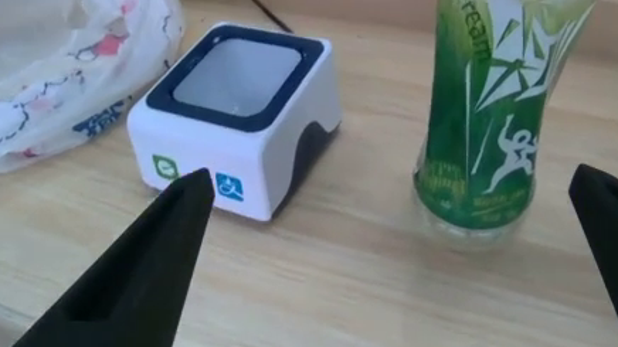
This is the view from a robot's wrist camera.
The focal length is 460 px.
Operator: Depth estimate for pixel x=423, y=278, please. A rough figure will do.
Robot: The camera is separated from pixel x=423, y=278 by 26 cm.
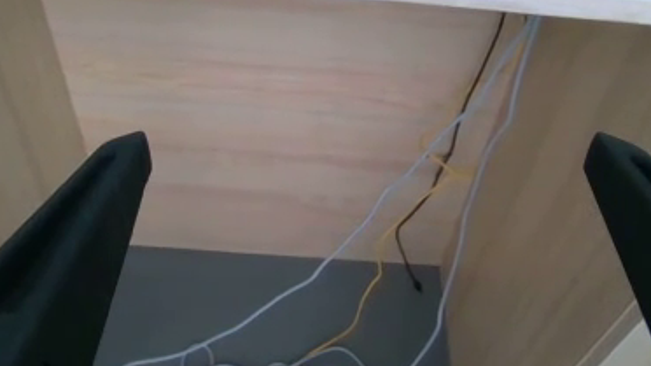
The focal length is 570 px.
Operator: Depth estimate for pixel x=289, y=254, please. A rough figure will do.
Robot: The camera is separated from pixel x=289, y=254 by 133 cm.
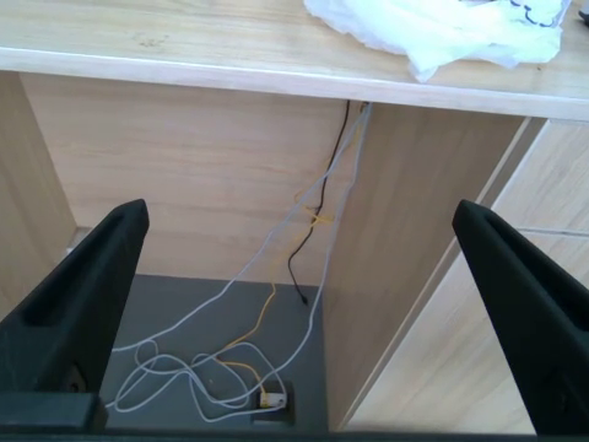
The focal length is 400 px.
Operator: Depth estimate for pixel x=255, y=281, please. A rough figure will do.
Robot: The camera is separated from pixel x=255, y=281 by 133 cm.
